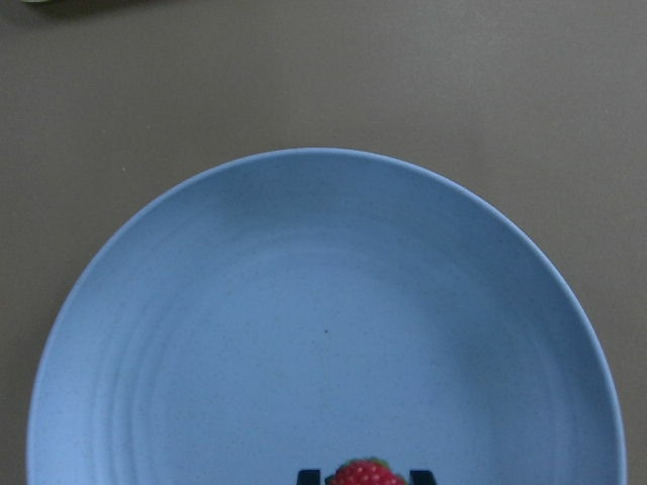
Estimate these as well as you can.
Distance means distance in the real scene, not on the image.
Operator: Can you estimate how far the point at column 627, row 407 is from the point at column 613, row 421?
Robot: ~3.2 centimetres.
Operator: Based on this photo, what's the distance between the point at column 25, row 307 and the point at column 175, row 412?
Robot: ~9.4 centimetres.
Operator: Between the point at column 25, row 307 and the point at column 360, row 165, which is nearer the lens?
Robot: The point at column 360, row 165.
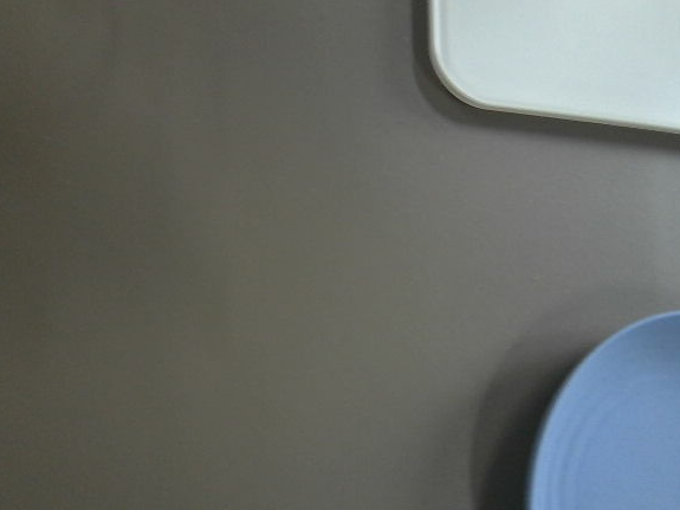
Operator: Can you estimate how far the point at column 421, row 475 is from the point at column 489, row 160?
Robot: ~19.4 centimetres.
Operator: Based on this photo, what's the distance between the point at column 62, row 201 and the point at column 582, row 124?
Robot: ~32.7 centimetres.
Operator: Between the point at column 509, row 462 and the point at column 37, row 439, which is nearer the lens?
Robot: The point at column 37, row 439.
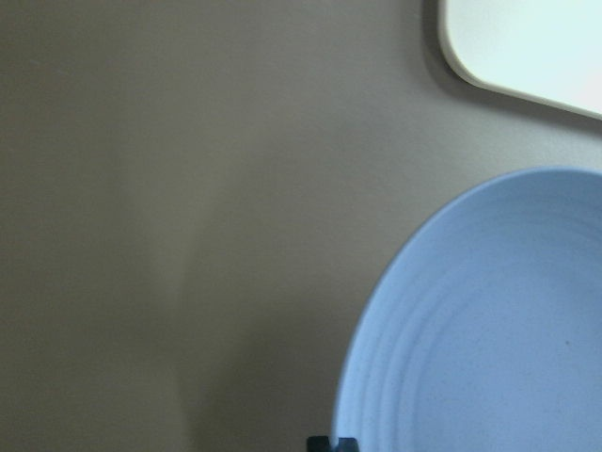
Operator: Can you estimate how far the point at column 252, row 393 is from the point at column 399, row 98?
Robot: ~17.4 centimetres.
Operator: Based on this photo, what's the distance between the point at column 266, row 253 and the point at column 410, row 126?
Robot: ~11.1 centimetres.
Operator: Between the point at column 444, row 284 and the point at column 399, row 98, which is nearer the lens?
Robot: The point at column 444, row 284.
